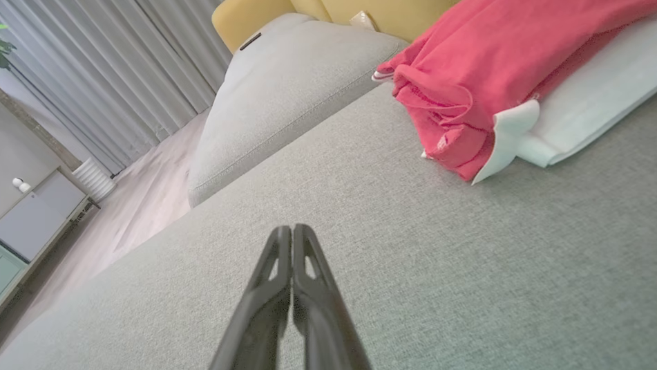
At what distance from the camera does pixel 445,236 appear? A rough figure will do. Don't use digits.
twenty centimetres
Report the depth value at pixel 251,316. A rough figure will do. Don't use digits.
seven centimetres
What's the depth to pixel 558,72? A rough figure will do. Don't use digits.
twenty-one centimetres
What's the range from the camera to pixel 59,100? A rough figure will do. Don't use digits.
three hundred forty centimetres
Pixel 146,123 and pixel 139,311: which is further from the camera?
pixel 146,123
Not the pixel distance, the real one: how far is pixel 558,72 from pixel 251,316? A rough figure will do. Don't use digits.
twenty-two centimetres
